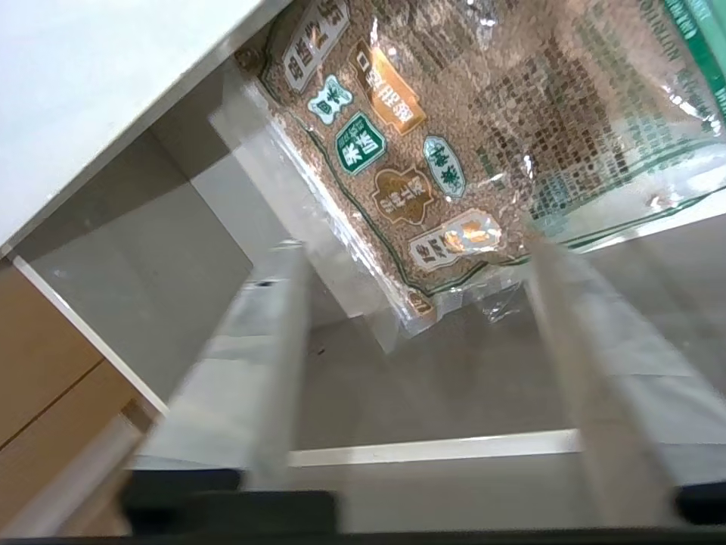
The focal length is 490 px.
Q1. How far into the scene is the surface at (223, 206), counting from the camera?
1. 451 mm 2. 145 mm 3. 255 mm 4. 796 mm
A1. 1. 451 mm

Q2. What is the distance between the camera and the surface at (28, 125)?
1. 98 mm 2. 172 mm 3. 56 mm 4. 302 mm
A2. 2. 172 mm

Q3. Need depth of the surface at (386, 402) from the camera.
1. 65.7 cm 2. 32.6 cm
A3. 2. 32.6 cm

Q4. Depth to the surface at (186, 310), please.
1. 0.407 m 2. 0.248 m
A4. 1. 0.407 m

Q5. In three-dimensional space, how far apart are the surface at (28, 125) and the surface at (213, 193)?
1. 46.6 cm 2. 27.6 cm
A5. 2. 27.6 cm

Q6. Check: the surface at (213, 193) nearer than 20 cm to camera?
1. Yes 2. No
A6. 2. No

